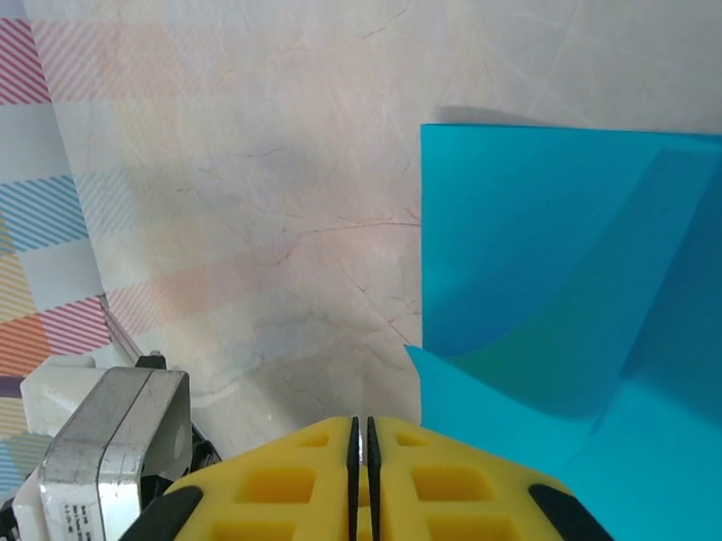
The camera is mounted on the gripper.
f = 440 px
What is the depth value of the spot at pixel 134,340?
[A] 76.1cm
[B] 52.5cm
B
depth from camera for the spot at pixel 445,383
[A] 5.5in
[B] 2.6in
A
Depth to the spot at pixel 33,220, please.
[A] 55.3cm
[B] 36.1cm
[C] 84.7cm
A
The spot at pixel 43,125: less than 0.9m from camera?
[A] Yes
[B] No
A
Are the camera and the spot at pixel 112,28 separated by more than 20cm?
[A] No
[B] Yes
B
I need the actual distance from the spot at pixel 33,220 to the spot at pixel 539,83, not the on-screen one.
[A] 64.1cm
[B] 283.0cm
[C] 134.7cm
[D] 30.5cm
A
